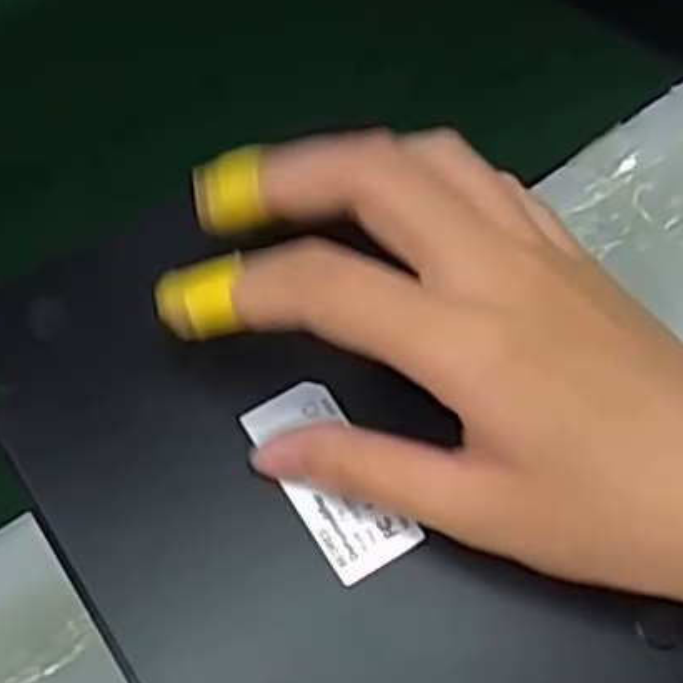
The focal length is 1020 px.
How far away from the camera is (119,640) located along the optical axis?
0.804ft

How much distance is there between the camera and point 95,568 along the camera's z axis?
0.826ft

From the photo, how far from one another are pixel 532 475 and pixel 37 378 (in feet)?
0.428

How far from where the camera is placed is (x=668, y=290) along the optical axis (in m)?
0.708

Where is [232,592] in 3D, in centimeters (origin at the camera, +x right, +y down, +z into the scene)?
(-2.8, 6.4, 25.3)

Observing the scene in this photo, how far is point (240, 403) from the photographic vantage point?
0.898 ft

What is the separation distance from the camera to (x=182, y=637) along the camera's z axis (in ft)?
0.809

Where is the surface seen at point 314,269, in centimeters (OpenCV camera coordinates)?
(-0.6, -1.6, 23.5)

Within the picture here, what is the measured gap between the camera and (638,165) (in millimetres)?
733

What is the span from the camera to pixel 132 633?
0.246m

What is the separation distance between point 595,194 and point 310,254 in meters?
0.527

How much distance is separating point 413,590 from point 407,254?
8.5 centimetres

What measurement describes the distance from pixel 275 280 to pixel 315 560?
73mm

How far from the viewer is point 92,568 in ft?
0.826

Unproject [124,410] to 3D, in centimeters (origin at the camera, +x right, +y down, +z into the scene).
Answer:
(-5.7, 1.9, 26.7)

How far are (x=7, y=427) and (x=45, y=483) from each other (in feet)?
0.068

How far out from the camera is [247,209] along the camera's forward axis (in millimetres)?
258

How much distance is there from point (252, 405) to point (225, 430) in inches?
0.40
